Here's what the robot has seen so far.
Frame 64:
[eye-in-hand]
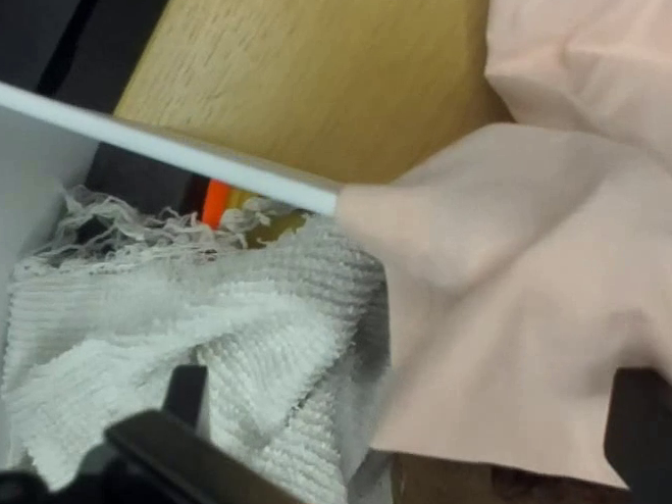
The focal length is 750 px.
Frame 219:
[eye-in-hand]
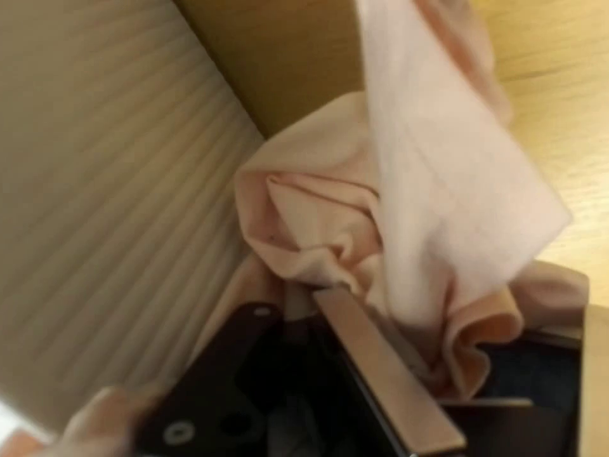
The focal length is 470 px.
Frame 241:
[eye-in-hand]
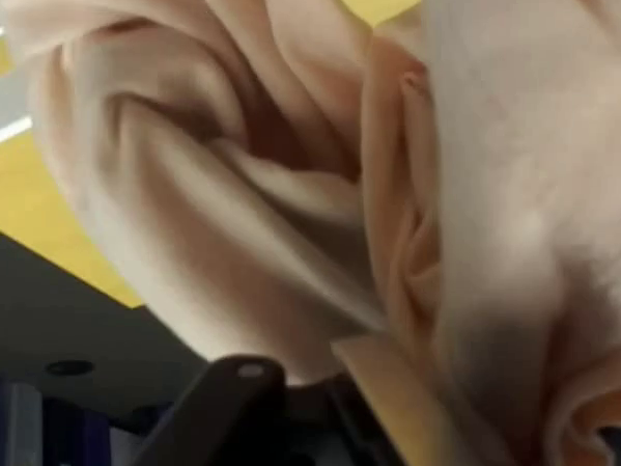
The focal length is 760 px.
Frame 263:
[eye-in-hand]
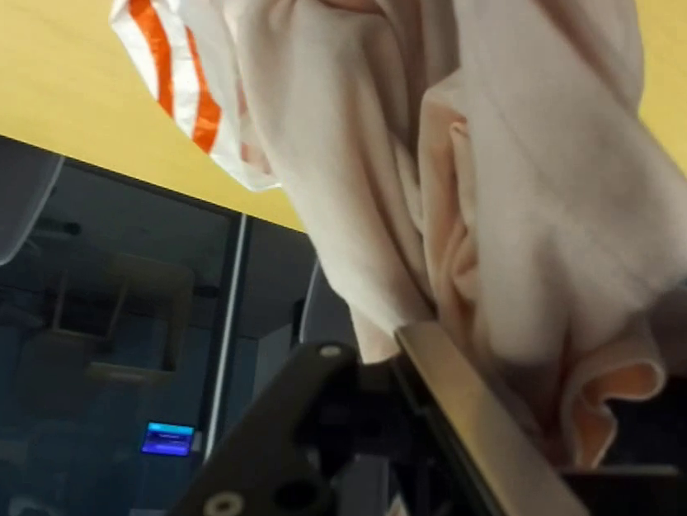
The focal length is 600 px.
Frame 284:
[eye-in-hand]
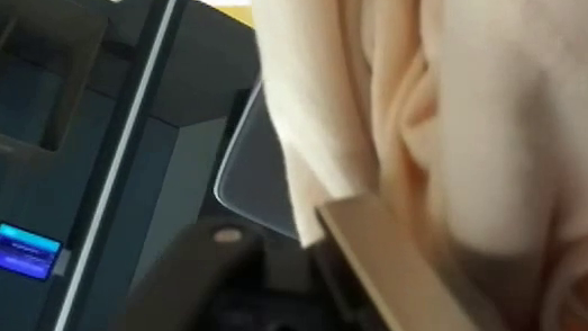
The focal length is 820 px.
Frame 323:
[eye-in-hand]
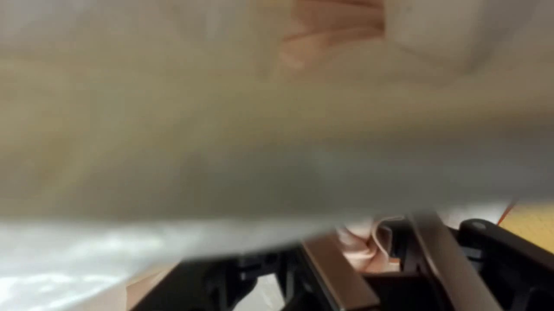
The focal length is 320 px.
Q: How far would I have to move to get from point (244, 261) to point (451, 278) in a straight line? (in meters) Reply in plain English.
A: About 0.064 metres, straight-line.
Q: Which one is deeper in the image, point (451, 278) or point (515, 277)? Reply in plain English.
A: I think point (515, 277).
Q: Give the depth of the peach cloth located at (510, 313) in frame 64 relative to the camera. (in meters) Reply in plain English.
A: The camera is 0.158 metres from the peach cloth located at (510, 313) in frame 64.
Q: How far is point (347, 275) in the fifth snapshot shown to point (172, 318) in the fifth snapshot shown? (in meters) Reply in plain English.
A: Approximately 0.025 metres.
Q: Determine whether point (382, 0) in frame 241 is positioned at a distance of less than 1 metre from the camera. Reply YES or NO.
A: YES
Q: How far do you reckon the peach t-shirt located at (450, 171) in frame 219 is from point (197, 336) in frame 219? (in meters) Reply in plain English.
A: My estimate is 0.078 metres.
